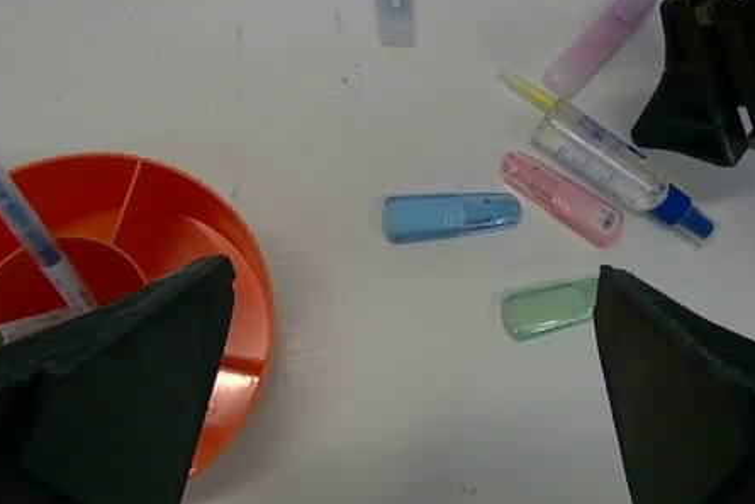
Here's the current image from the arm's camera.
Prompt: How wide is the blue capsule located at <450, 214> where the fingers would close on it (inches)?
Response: About 1.0 inches

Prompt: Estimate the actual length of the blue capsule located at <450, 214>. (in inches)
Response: About 3.4 inches

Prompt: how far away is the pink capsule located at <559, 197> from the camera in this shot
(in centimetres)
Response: About 41.5 centimetres

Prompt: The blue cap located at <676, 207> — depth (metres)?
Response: About 0.416 metres

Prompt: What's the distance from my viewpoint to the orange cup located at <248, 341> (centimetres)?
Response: About 33.2 centimetres

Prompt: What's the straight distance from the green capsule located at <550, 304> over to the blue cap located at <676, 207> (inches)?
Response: About 4.1 inches

